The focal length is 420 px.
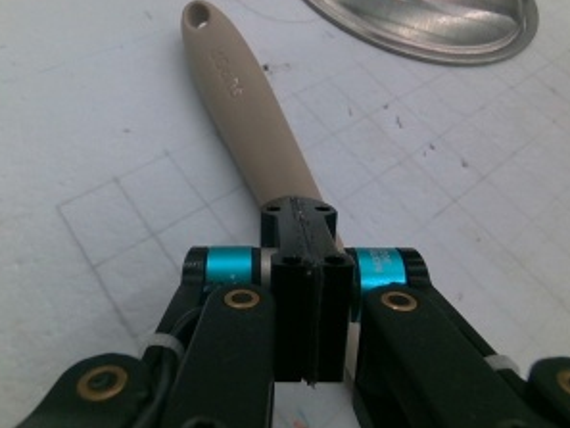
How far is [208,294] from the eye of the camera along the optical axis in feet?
0.238

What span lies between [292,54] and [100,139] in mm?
91

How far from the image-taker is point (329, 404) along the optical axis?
11.2 centimetres

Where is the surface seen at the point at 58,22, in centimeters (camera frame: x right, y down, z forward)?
(-9.3, -7.8, 16.2)

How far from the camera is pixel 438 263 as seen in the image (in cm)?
14.3

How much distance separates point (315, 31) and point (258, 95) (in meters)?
0.074

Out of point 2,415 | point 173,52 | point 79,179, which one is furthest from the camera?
point 173,52

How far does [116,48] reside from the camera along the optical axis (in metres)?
0.162

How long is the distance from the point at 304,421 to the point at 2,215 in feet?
0.341

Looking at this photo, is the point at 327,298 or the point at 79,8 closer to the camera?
the point at 327,298

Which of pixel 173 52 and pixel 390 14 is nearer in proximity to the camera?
pixel 173 52

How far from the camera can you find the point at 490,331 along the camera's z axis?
0.135 metres

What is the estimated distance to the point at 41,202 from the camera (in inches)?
4.81

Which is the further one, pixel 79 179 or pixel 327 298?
pixel 79 179

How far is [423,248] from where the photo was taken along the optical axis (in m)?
0.145

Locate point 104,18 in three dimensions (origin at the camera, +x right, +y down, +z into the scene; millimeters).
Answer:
(-76, -83, 169)

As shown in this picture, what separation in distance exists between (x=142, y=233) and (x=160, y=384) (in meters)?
0.079

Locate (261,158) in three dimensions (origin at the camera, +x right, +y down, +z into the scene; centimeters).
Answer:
(-0.7, -1.7, 12.7)

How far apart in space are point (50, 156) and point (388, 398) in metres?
0.123

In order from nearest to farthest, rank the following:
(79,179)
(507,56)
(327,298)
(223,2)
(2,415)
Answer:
(327,298), (2,415), (79,179), (223,2), (507,56)

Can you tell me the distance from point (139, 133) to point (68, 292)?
6.0 cm

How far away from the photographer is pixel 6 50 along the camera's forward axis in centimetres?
14.9

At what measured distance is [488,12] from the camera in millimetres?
226
